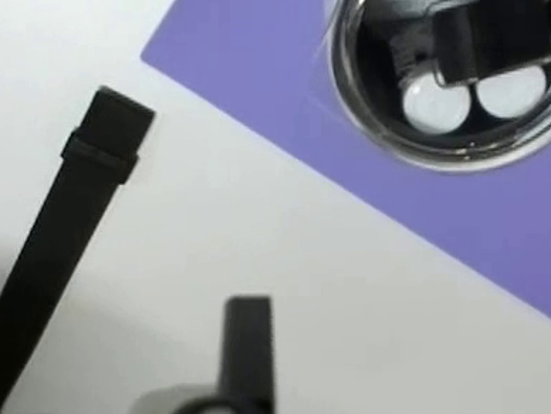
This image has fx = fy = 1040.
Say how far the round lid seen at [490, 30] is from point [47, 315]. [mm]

About 261 mm

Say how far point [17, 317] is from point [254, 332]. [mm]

About 362 mm

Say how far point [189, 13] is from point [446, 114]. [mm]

About 126 mm

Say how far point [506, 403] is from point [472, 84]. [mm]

About 231 mm

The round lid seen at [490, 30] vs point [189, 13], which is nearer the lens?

The round lid seen at [490, 30]

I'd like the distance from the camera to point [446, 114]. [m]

About 0.340 m

